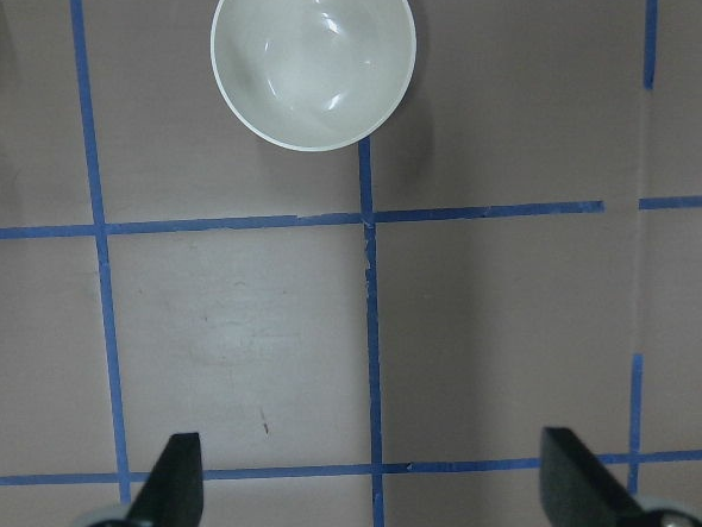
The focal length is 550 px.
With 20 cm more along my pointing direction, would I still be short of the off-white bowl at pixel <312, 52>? Yes.
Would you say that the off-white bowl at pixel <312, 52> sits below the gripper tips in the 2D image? No.
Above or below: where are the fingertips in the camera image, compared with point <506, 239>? Below.
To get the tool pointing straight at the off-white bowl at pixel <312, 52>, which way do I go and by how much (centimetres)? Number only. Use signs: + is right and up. (-2.5, 18.2)
